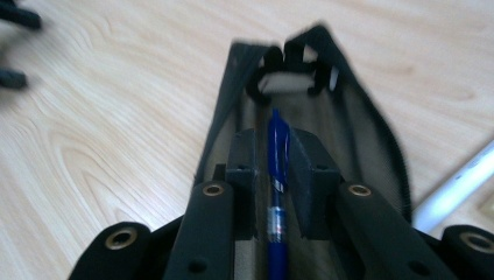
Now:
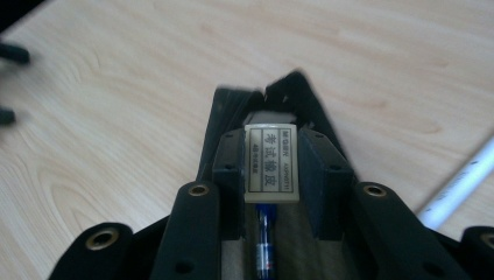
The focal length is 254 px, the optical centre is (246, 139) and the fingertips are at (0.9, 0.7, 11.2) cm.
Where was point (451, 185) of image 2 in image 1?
[485, 152]
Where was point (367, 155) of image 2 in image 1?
[391, 122]
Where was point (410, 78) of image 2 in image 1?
[441, 43]
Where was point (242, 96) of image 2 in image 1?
[259, 50]
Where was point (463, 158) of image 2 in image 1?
out of view
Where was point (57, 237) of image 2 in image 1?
[68, 198]
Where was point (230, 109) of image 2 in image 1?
[244, 64]
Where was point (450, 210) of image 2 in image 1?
[481, 179]
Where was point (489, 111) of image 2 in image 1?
out of view
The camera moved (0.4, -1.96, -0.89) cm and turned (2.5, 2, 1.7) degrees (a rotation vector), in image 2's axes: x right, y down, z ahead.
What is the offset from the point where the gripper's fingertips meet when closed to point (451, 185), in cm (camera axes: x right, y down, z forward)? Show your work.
In image 1: (485, 152)
Lens distortion: small
With the camera's turn undone = (485, 152) rotated by (-2.5, -2, -1.7) degrees = (470, 156)
Disparity in y = 156 - 185 = -29 px
Pixels from centre = 156 - 139 = 17 px
Depth = (focal length * move down - pixels from centre * move ahead) / disparity = (254 * (-1.96) - 17 * (-0.89)) / (-29) = (-497.84 - (-15.13)) / (-29) = -482.71 / (-29) = 16.6 cm
Right of the camera = (x - centre x) * depth / focal length = (451 - 246) * 16.6 / 254 = 13.4 cm
Down from the camera = (y - centre y) * depth / focal length = (185 - 139) * 16.6 / 254 = 3.0 cm
From the fingertips = (right, down, depth) - fingertips = (13.4, 3.0, 16.6) - (0.9, 0.7, 11.2) = (12.5, 2.3, 5.4) cm
Between the fingers? no
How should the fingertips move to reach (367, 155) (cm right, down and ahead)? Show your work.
In image 1: (391, 122)
Lens distortion: small
With the camera's turn undone = (391, 122) rotated by (-2.5, -2, -1.7) degrees = (379, 129)
Disparity in y = 129 - 155 = -26 px
Pixels from centre = 129 - 139 = -10 px
Depth = (focal length * move down - pixels from centre * move ahead) / disparity = (254 * (-1.96) - (-10) * (-0.89)) / (-26) = (-497.84 - 8.9) / (-26) = -506.74 / (-26) = 19.5 cm
Right of the camera = (x - centre x) * depth / focal length = (367 - 246) * 19.5 / 254 = 9.3 cm
Down from the camera = (y - centre y) * depth / focal length = (155 - 139) * 19.5 / 254 = 1.2 cm
From the fingertips = (right, down, depth) - fingertips = (9.3, 1.2, 19.5) - (0.9, 0.7, 11.2) = (8.4, 0.5, 8.3) cm
Between the fingers? no
